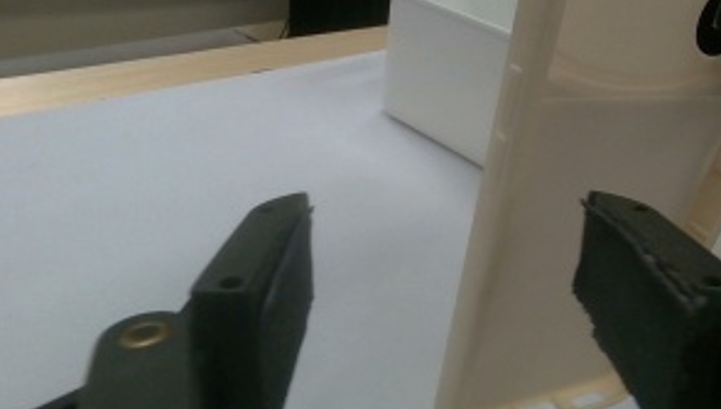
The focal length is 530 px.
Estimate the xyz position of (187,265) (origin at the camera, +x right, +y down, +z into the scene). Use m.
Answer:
(-0.079, 0.028, 0.249)

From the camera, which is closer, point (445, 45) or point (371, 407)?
point (371, 407)

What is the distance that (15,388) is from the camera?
0.191m

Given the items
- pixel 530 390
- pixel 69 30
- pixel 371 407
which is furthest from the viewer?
pixel 69 30

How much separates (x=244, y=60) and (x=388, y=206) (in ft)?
0.840

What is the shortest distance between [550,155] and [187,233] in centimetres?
19.3

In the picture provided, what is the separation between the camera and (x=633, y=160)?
5.35 inches

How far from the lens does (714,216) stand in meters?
0.146

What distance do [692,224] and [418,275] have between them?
13.6 cm

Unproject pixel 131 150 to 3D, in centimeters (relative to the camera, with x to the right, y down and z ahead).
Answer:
(-13.2, -3.1, 31.7)

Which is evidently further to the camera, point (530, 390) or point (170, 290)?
point (170, 290)

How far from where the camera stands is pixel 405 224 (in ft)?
0.972

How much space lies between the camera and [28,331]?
21.0cm

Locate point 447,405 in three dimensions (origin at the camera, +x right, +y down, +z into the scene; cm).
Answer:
(2.6, 6.0, 15.7)

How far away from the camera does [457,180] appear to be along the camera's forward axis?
342 millimetres

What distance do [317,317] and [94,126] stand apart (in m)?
0.198

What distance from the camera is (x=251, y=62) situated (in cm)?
48.6

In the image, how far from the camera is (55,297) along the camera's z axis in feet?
0.739

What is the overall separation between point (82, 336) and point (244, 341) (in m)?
0.171

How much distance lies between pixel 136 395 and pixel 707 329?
0.068 meters

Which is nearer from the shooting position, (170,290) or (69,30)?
(170,290)

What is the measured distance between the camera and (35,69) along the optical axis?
4.511 feet

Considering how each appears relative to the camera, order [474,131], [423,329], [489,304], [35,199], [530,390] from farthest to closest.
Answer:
1. [474,131]
2. [35,199]
3. [423,329]
4. [530,390]
5. [489,304]
